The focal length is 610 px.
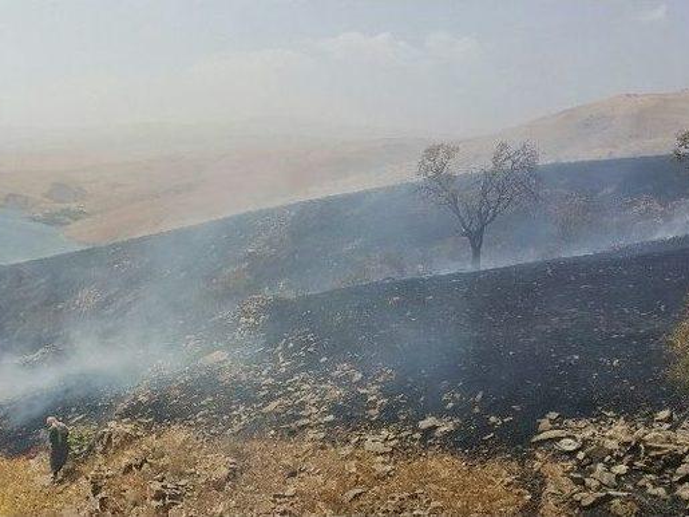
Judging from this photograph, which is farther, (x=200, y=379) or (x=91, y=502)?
(x=200, y=379)

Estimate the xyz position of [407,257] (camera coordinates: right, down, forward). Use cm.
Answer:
(363, -4, 3515)

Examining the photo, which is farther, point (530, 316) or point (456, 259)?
point (456, 259)

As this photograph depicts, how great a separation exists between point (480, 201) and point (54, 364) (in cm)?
2092

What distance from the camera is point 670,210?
1367 inches

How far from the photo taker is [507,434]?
43.4 feet

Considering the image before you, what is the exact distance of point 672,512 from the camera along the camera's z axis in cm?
1017

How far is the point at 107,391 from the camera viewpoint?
22109 millimetres

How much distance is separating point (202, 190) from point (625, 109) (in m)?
52.7

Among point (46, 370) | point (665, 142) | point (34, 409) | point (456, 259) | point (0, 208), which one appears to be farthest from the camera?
point (0, 208)

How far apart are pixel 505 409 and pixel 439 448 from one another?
1.89 metres

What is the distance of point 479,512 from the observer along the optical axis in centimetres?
1128

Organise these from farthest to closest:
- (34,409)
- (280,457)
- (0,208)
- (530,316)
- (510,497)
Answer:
(0,208)
(34,409)
(530,316)
(280,457)
(510,497)

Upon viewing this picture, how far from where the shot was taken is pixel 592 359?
15.3 m

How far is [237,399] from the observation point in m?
18.2

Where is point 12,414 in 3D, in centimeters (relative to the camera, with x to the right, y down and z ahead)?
(-1223, 575, 2296)

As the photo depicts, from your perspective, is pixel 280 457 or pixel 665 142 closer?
pixel 280 457

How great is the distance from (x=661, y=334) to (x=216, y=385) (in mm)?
13117

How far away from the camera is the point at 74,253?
42.5 meters

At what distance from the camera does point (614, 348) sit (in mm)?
15589

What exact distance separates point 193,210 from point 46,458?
5192 centimetres

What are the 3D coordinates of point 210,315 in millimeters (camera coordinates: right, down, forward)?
(-6237, 2657, 28776)

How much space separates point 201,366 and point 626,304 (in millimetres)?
14167
